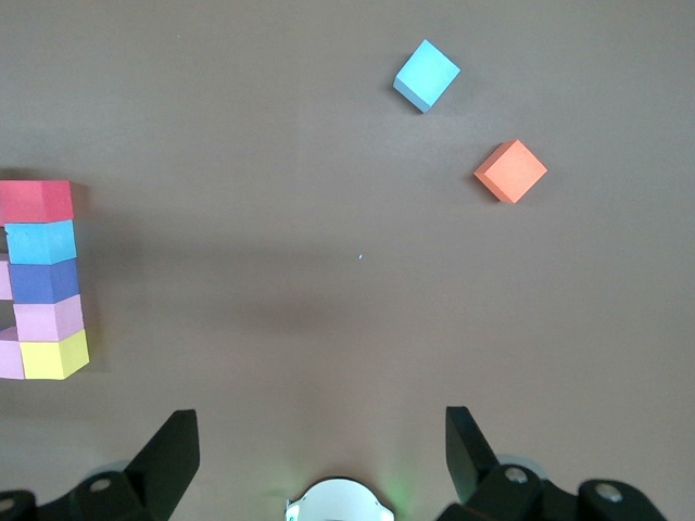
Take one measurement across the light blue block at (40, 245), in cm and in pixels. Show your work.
Physical size ≈ 5.8 cm
Edge pixels: (39, 224), (41, 264)
Size in pixels = √((41 - 39)² + (264 - 224)²) = 40 px
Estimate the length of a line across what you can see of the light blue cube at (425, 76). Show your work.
Physical size ≈ 6.0 cm
Edge pixels: (407, 61), (443, 91)
Size in pixels = √((443 - 407)² + (91 - 61)²) = 47 px
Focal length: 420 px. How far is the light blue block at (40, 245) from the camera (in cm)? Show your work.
Distance from the camera = focal length · physical size / size in pixels = 420 · 5.8 / 40 = 60.9 cm
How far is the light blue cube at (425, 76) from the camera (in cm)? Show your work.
Distance from the camera = focal length · physical size / size in pixels = 420 · 6.0 / 47 = 53.6 cm
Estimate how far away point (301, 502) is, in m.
0.717
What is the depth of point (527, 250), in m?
0.639
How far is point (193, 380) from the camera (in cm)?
70.0
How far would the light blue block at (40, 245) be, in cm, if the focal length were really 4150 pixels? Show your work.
Distance from the camera = focal length · physical size / size in pixels = 4150 · 5.8 / 40 = 601.8 cm
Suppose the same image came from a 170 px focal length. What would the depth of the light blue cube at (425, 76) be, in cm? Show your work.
Distance from the camera = focal length · physical size / size in pixels = 170 · 6.0 / 47 = 21.7 cm
